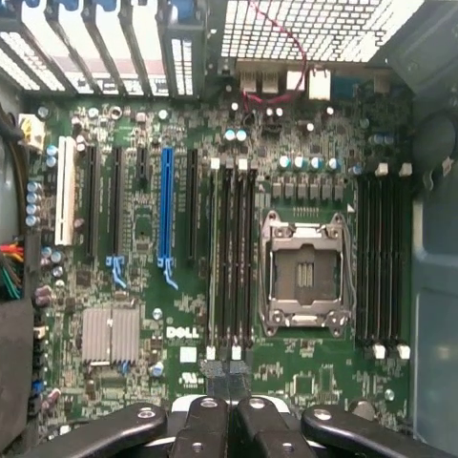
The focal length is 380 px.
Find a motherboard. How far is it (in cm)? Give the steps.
Position in the image: (227, 238)
Edges: (42, 257), (408, 255)
Size in the image = sqrt((408 - 42)^2 + (257 - 255)^2) = 366 px
Physical size ≈ 30.3 cm
Distance = focal length * physical size / size in the image = 380 * 30.3 / 366 = 31.5 cm
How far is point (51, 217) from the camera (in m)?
0.31
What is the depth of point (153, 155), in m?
0.31
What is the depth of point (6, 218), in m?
0.29
